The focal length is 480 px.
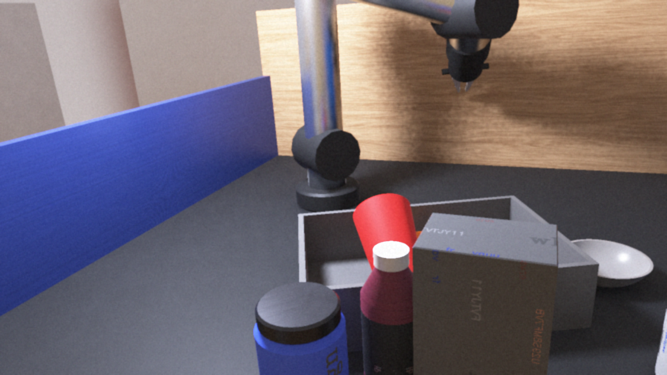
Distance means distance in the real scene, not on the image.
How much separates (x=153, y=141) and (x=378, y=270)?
56.3 centimetres

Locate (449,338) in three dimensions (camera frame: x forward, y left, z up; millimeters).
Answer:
(338, -81, -107)

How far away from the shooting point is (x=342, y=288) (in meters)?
0.467

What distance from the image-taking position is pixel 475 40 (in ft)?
2.483

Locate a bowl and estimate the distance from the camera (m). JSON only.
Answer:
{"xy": [616, 262], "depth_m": 0.610}

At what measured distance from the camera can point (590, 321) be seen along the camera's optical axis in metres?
0.502

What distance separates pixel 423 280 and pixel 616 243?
416 millimetres

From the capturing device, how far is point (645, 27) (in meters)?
0.865

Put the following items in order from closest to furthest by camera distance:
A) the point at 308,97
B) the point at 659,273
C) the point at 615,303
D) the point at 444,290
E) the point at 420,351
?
the point at 444,290
the point at 420,351
the point at 615,303
the point at 659,273
the point at 308,97

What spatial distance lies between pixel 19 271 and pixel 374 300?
19.23 inches

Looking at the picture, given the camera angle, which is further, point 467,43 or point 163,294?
point 467,43

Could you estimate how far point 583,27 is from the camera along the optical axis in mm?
900

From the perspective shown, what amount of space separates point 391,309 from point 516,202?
0.333 metres

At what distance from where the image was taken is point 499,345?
324mm

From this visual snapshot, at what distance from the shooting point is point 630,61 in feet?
2.921

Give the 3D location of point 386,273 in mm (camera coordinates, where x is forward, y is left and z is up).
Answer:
(397, -44, -71)

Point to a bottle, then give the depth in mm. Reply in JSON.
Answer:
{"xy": [388, 312], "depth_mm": 392}

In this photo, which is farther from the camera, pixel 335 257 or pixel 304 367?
pixel 335 257

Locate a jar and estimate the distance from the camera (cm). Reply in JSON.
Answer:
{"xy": [301, 331], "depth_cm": 33.4}

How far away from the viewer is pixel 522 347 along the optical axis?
317 millimetres
